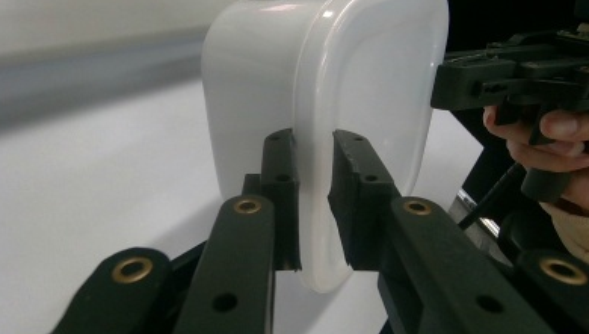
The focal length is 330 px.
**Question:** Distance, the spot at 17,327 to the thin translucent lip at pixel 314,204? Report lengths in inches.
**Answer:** The distance is about 6.0 in.

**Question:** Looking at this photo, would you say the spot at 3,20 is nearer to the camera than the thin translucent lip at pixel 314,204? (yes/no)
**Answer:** No

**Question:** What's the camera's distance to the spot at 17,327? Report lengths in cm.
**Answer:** 15.0 cm or so.

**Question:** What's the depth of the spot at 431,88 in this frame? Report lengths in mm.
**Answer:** Close to 185 mm.

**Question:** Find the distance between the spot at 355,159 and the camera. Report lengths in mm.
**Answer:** Looks like 92 mm.

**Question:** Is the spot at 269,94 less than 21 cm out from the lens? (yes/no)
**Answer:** Yes

